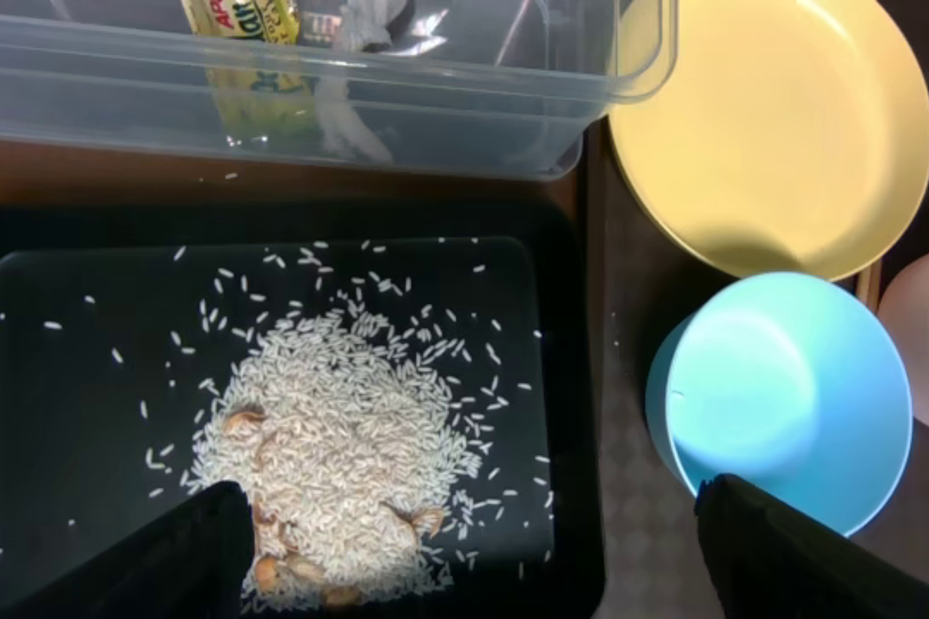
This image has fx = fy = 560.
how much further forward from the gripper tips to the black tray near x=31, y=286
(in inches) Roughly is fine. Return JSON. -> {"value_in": 6}
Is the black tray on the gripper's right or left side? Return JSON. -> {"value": "left"}
